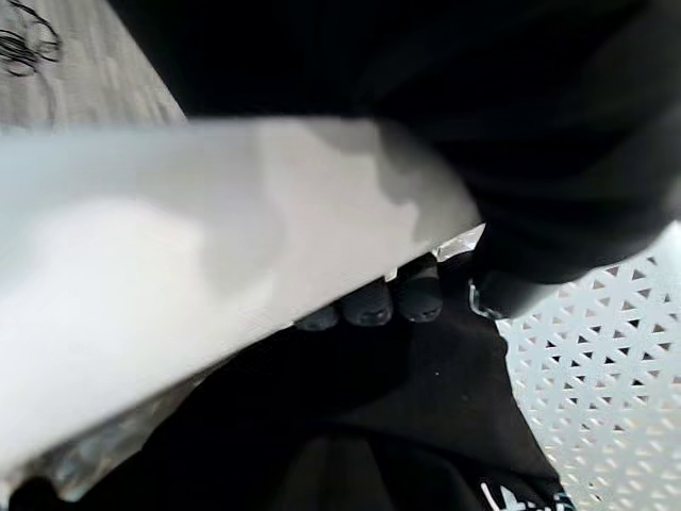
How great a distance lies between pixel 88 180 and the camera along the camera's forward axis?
1.80 inches

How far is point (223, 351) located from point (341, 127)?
0.05 m

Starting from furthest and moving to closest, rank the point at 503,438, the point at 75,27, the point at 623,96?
1. the point at 75,27
2. the point at 503,438
3. the point at 623,96

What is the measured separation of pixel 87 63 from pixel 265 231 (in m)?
1.23

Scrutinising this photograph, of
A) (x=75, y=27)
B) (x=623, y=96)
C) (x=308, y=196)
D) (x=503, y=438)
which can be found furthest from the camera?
(x=75, y=27)

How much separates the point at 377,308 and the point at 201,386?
0.232ft

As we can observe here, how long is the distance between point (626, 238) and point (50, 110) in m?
1.11

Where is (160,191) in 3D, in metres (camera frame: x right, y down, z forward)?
(-0.029, -0.013, 0.051)

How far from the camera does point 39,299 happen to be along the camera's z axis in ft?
0.15

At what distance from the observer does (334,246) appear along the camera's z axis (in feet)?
0.23

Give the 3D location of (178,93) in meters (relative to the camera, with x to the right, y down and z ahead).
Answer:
(-0.038, -0.040, 0.074)

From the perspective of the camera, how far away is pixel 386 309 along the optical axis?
10.2 cm

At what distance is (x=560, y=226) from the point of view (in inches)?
2.54

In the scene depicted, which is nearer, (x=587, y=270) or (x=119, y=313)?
(x=119, y=313)

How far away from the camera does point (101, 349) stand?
0.05 meters

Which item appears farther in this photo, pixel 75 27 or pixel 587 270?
pixel 75 27

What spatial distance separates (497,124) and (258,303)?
0.05 metres

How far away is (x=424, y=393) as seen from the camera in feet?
0.39

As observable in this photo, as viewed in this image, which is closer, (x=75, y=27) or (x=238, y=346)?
(x=238, y=346)

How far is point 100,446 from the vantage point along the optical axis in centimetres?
10.1

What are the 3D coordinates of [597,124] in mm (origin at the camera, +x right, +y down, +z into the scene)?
(35, -21, 47)

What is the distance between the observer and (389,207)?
72mm

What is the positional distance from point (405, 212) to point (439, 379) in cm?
7.5
